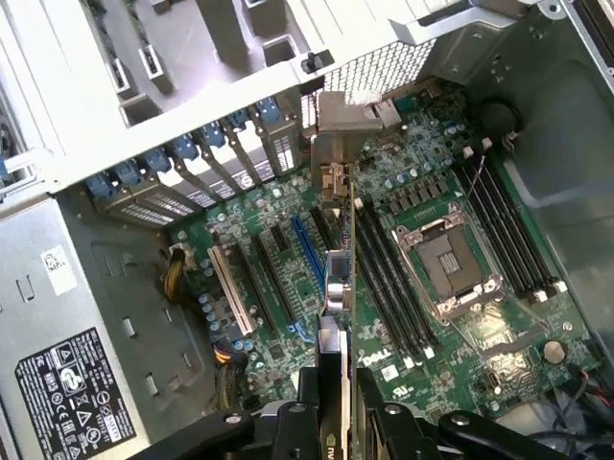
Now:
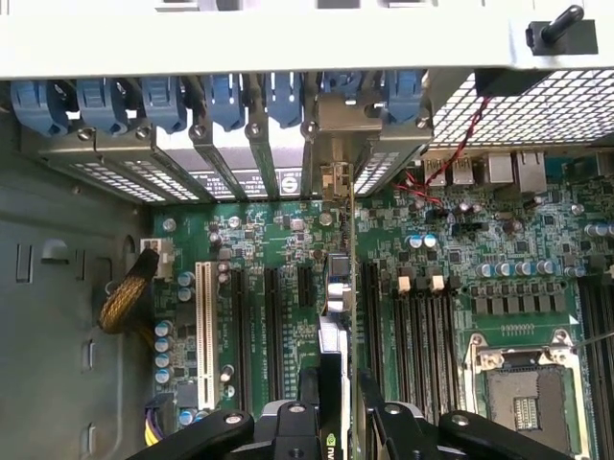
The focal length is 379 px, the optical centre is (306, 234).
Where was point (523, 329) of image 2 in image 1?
[428, 211]
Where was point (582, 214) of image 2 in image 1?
[439, 124]
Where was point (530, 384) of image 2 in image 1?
[444, 244]
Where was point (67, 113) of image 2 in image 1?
[112, 183]
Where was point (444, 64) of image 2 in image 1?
[270, 95]
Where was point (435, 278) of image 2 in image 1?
[355, 201]
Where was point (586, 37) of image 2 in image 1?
[328, 57]
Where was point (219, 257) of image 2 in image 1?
[220, 242]
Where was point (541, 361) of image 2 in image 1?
[446, 227]
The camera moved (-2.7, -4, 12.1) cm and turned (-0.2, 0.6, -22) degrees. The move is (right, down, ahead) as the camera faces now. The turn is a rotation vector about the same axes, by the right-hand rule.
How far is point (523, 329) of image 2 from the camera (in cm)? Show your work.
Match in image 1: (428, 211)
Lens distortion: small
With the camera's turn undone = (428, 211) rotated by (0.2, -0.6, 22) degrees = (424, 256)
Disparity in x = 424 - 523 = -99 px
Pixels from centre = 424 - 306 = 118 px
Depth = (focal length * move right - pixels from centre * move ahead) / disparity = (379 * (-2.7) - 118 * 12.1) / (-99) = (-1023.3 - 1427.8) / (-99) = -2451.1 / (-99) = 24.8 cm
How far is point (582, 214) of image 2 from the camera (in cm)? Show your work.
Match in image 1: (439, 124)
Lens distortion: small
With the camera's turn undone = (439, 124) rotated by (0.2, -0.6, 22) degrees = (466, 180)
Disparity in x = 466 - 582 = -116 px
Pixels from centre = 466 - 306 = 160 px
Depth = (focal length * move right - pixels from centre * move ahead) / disparity = (379 * (-2.7) - 160 * 12.1) / (-116) = (-1023.3 - 1936) / (-116) = -2959.3 / (-116) = 25.5 cm
